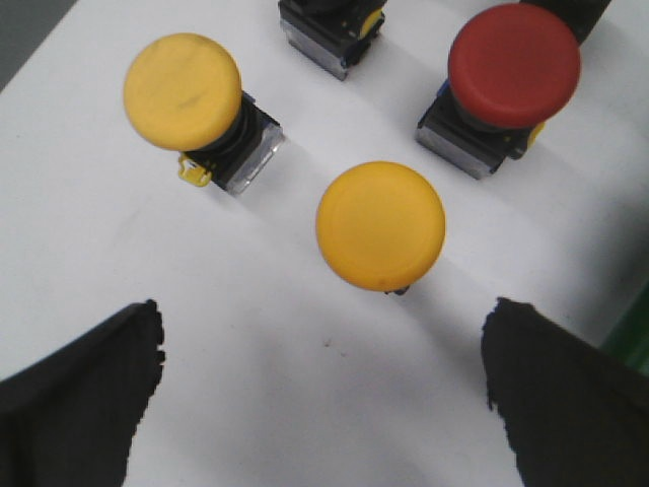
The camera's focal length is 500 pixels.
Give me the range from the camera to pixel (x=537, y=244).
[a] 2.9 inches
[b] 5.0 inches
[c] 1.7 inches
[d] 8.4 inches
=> d
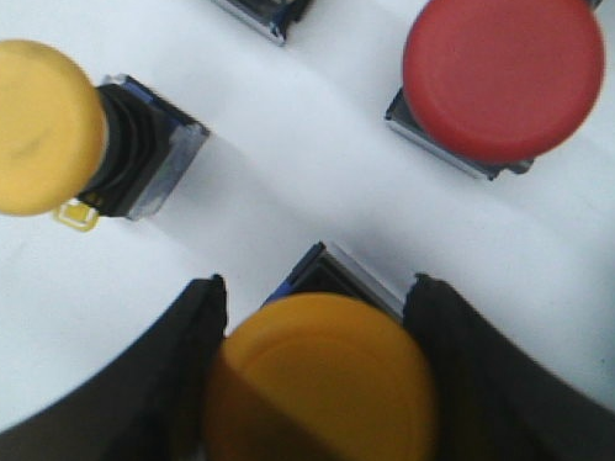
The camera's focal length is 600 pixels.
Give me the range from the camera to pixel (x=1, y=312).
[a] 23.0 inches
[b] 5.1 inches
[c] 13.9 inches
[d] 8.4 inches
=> d
